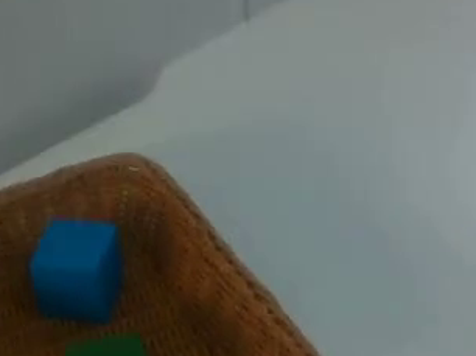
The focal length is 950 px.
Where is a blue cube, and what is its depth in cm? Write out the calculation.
Pixel: (75, 266)
Edge pixels: (73, 318), (79, 221)
Size in the image = sqrt((79 - 73)^2 + (318 - 221)^2) = 97 px
True size: about 6.8 cm
Distance = focal length * true size / size in the image = 950 * 6.8 / 97 = 66.6 cm
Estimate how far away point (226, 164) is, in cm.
79.8
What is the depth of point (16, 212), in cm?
69.0
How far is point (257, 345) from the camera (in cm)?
59.2
